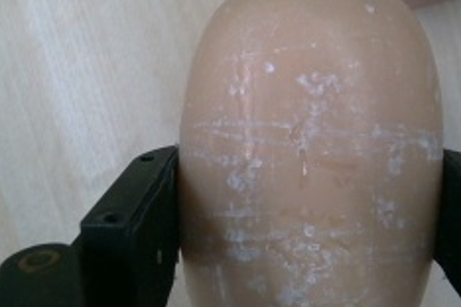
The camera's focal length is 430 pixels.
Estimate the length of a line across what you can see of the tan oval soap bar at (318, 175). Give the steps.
Real size ~ 5.2 cm
Edge pixels: (180, 175), (440, 175)
Apparent size = 440 - 180 = 260 px
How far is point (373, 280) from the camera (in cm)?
8.0
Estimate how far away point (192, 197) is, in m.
0.085
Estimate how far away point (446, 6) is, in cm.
16.1
